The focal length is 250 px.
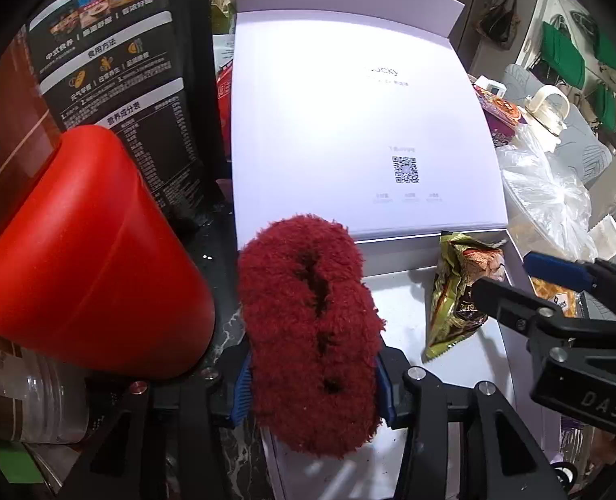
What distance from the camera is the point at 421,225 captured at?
0.505 feet

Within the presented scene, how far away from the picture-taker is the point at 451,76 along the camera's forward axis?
16.2 centimetres

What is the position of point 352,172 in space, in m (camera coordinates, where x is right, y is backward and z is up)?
(0.028, -0.148, 0.048)

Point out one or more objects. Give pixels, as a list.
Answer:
- red plastic canister (89,271)

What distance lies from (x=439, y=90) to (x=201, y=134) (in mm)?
196

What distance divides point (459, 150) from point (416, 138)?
4.2 centimetres

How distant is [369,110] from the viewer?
0.151m

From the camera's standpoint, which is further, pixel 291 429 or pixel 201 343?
pixel 201 343

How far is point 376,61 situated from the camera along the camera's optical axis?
0.501ft

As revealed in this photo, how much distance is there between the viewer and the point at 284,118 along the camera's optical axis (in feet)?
0.470

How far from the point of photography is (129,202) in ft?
0.236

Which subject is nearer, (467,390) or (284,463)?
(467,390)

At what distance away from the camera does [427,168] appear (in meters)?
0.155

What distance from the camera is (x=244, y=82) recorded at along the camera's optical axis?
14.0cm

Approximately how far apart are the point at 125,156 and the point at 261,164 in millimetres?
83

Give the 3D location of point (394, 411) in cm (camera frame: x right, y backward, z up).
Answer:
(2.7, -6.2, -5.0)

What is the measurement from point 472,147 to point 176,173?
0.767ft

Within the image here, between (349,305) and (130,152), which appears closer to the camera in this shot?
(349,305)
